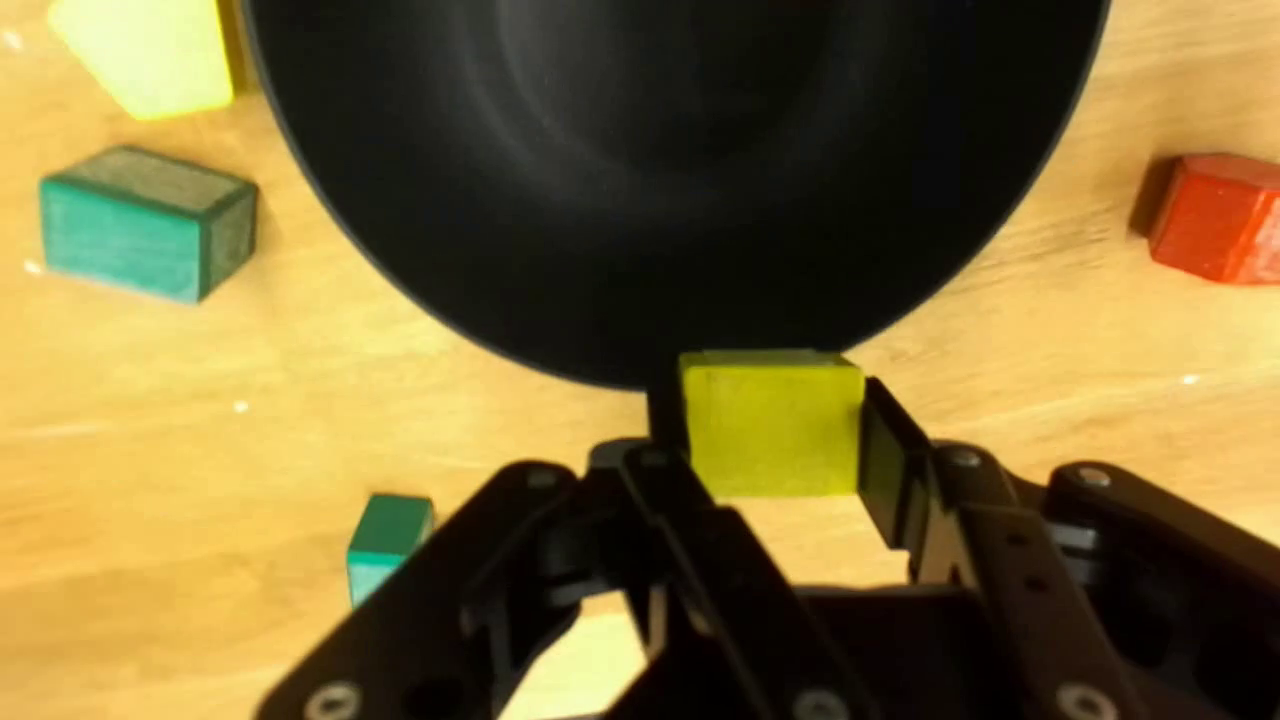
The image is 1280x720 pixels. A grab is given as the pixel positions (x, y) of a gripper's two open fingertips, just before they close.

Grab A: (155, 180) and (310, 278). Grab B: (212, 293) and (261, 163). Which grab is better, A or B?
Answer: B

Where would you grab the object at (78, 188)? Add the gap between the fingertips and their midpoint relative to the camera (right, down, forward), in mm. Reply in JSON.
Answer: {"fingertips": [[173, 306], [182, 97]], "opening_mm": 69, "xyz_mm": [-140, -47, 221]}

